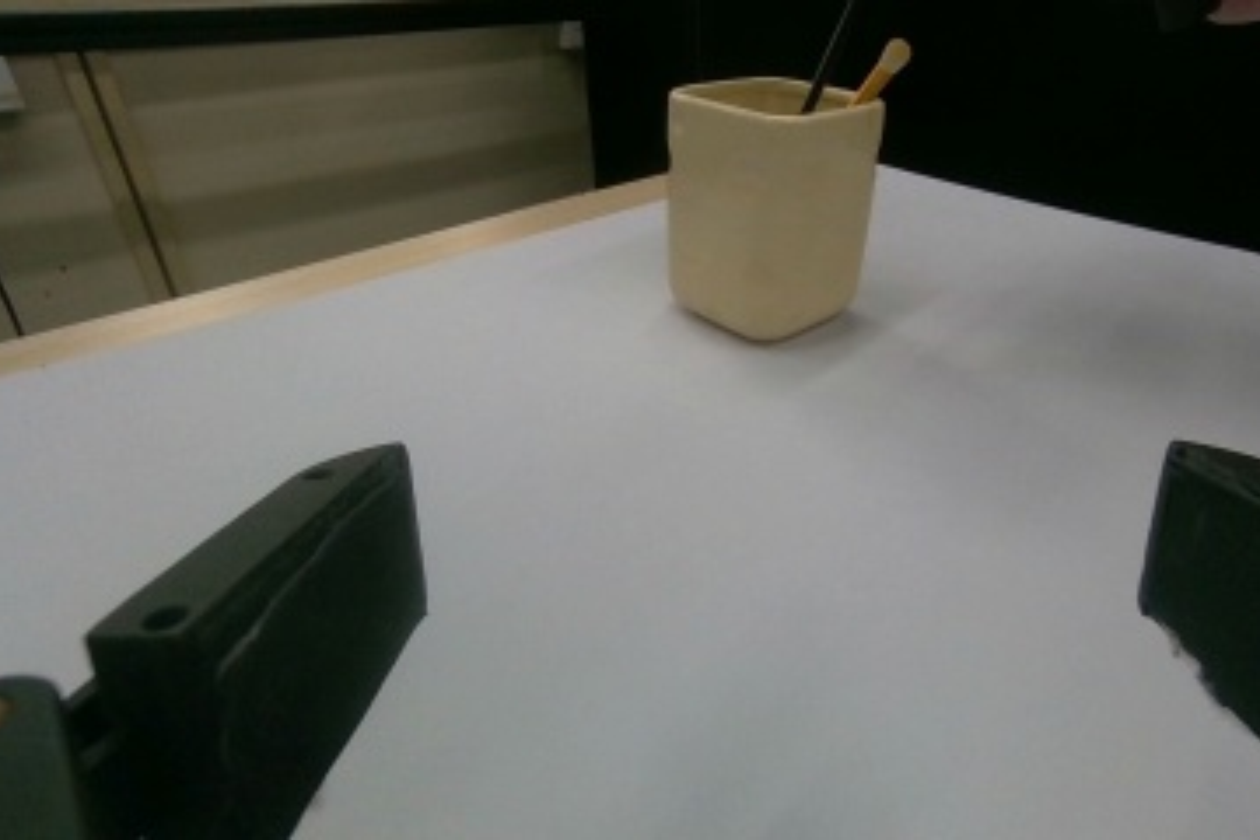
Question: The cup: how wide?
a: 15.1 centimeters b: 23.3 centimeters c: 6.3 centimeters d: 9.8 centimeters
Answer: d

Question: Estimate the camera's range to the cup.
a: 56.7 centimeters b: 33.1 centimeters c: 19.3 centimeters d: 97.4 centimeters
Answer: b

